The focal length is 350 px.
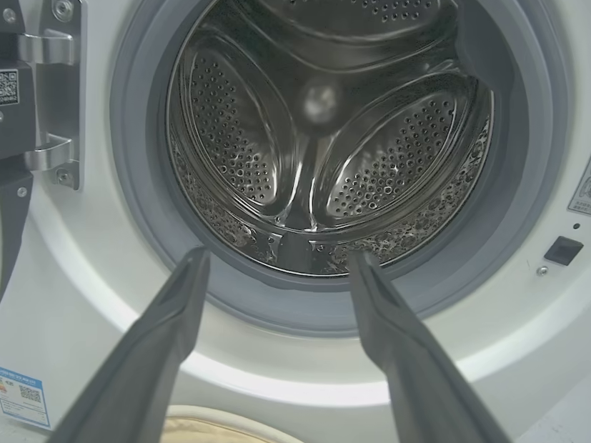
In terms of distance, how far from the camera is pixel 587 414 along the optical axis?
81.0 cm

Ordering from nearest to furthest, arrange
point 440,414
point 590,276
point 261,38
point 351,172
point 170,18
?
point 440,414 → point 170,18 → point 590,276 → point 261,38 → point 351,172

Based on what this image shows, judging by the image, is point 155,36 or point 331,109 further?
point 331,109

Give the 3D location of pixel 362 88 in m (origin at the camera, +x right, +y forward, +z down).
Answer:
(0.101, 0.542, -0.203)

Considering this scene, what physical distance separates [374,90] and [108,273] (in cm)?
44.4

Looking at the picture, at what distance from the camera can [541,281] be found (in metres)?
0.292

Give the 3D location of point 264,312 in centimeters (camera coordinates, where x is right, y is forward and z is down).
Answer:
(-3.0, 33.1, 8.6)

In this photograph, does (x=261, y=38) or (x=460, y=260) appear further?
(x=261, y=38)

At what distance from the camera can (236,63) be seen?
519mm

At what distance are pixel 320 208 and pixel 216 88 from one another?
0.852 feet

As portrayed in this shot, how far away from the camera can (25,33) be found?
0.630ft

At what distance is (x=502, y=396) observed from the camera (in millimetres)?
337

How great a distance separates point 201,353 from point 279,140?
0.373 metres

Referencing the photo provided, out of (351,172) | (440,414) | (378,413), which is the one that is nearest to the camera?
(440,414)

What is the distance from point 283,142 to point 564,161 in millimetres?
430

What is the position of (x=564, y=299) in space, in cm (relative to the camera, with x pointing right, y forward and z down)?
(22.4, 29.4, 6.6)

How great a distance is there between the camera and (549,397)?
1.100 ft

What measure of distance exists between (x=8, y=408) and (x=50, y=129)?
40.3cm

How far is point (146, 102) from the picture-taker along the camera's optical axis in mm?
239

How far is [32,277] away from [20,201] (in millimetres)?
113

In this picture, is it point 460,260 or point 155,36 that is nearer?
point 155,36

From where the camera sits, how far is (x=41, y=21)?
0.690ft

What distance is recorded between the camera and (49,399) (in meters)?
0.399
